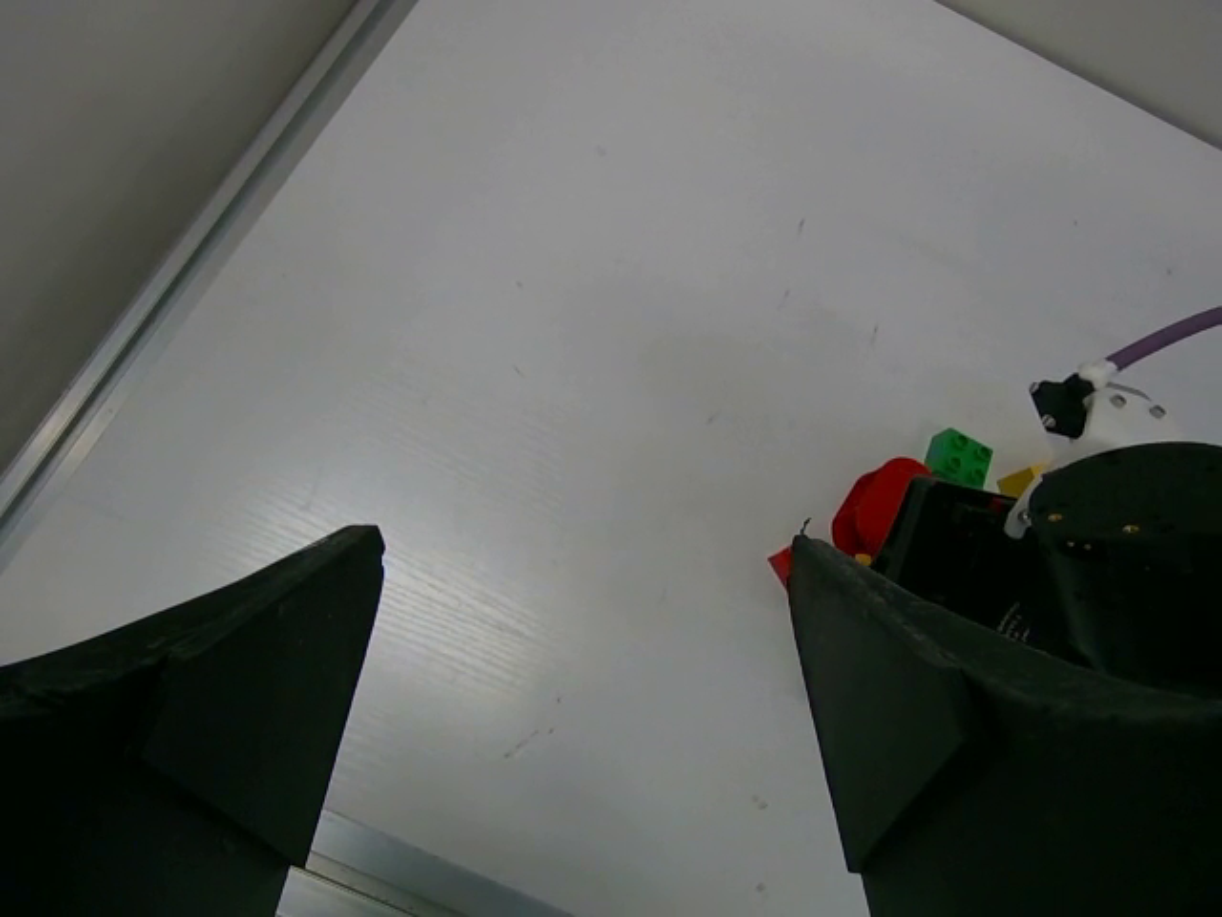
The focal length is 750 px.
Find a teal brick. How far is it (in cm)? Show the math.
Position in the image: (961, 459)
Edge pixels: (928, 447), (988, 467)
Apparent size = sqrt((988 - 928)**2 + (467 - 447)**2) = 63 px
Real size ~ 3.7 cm
Depth = focal length * real size / apparent size = 750 * 3.7 / 63 = 44.0 cm
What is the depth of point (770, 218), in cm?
50.0
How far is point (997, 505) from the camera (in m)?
0.31
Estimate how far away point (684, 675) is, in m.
0.40
